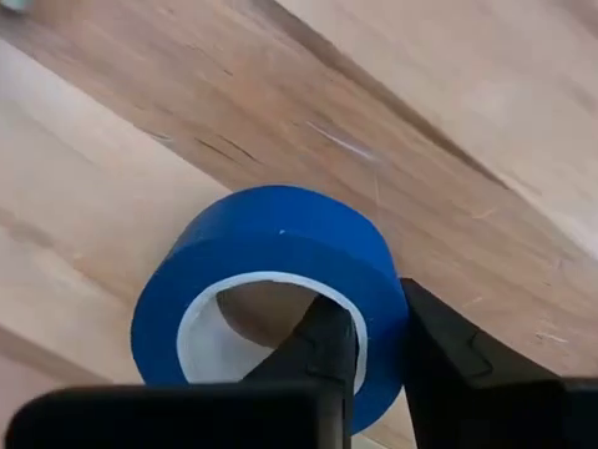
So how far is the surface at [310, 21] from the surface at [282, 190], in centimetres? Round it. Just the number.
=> 4
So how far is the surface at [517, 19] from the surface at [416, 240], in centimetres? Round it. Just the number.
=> 6
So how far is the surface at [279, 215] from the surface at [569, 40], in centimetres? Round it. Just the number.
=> 8
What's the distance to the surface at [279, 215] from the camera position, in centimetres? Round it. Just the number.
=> 9
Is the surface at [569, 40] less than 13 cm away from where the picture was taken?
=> yep
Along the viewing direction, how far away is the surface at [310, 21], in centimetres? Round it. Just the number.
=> 10
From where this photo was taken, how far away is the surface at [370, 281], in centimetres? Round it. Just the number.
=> 8
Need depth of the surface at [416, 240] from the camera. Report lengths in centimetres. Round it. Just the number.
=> 12
